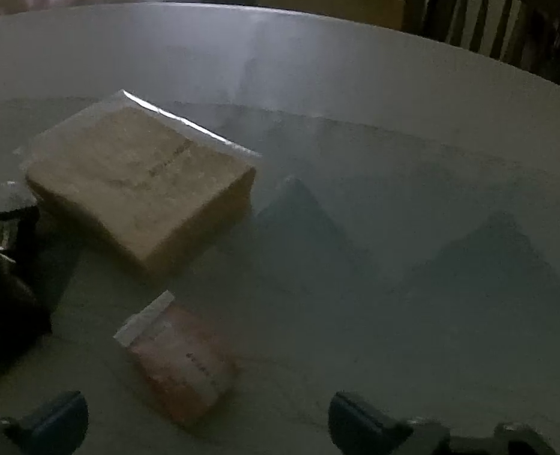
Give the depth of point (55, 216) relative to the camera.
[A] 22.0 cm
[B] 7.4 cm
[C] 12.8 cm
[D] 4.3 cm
[A] 22.0 cm
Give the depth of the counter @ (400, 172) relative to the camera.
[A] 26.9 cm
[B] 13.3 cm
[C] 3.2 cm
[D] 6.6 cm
[A] 26.9 cm
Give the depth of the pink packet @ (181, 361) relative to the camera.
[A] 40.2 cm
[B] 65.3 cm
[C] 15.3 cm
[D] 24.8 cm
[C] 15.3 cm
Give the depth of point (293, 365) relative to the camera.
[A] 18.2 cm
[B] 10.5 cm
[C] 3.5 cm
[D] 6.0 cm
[A] 18.2 cm
